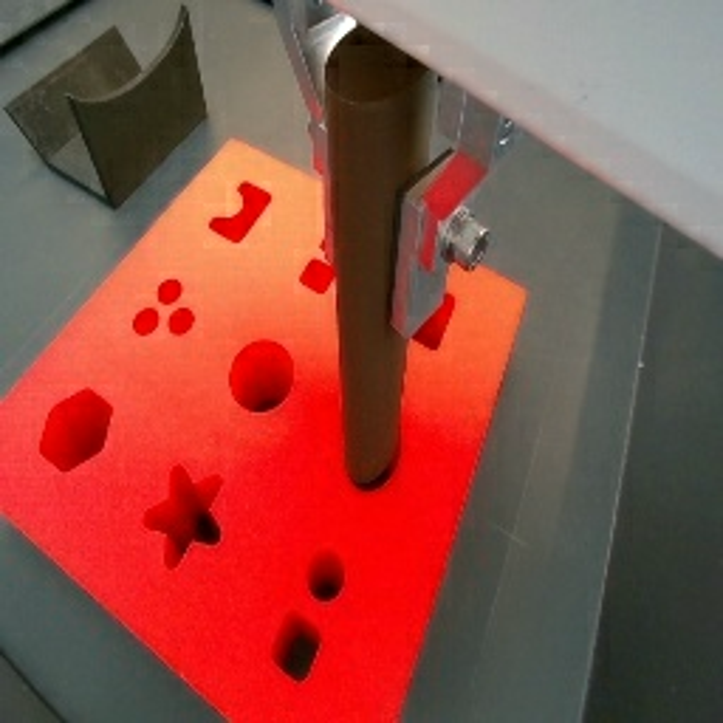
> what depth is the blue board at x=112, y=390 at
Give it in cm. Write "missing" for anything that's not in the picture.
missing
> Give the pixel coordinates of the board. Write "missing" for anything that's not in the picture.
x=114, y=334
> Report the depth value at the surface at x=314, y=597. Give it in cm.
20.2 cm
